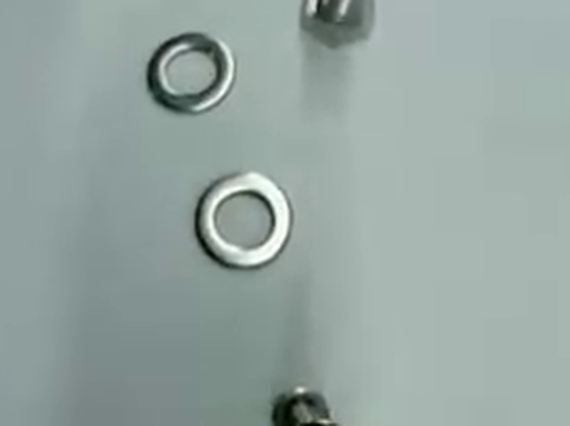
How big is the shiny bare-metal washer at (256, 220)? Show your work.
Real span ≈ 3.5 cm
Edge pixels: (196, 220), (291, 220)
Span in pixels = 291 - 196 = 95 px
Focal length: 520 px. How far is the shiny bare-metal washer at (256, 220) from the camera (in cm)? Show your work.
Distance = focal length * real span / span in pixels = 520 * 3.5 / 95 = 19.2 cm
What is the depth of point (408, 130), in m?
0.206
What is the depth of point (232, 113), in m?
0.200
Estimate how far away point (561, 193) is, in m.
0.208
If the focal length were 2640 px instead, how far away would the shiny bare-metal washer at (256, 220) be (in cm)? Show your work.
Distance = focal length * real span / span in pixels = 2640 * 3.5 / 95 = 97.3 cm
